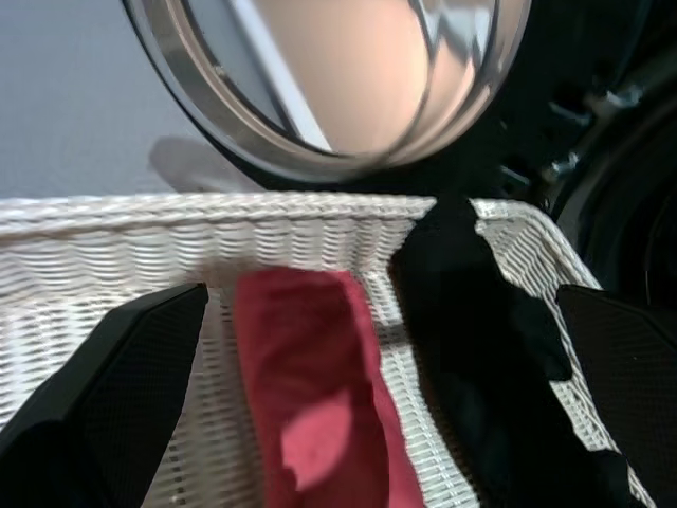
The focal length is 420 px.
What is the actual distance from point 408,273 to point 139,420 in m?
0.225

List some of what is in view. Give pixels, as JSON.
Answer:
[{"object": "glass door", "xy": [318, 75]}]

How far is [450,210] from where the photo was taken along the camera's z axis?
0.285 metres

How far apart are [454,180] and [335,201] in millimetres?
140

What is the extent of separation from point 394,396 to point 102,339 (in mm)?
216

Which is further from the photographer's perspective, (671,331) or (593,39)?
(593,39)

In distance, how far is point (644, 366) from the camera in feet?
0.269

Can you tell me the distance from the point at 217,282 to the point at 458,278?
0.153 metres

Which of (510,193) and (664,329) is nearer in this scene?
(664,329)

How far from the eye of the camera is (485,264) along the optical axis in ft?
0.924

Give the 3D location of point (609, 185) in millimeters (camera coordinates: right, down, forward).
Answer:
(207, -55, 309)

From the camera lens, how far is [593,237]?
0.330 m

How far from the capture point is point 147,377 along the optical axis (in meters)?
0.081

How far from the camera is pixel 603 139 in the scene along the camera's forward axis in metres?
0.283

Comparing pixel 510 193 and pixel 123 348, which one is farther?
pixel 510 193

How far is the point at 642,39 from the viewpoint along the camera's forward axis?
231 millimetres

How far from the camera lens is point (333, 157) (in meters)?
0.312

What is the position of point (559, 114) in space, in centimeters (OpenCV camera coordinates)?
(14.8, -9.5, 27.3)
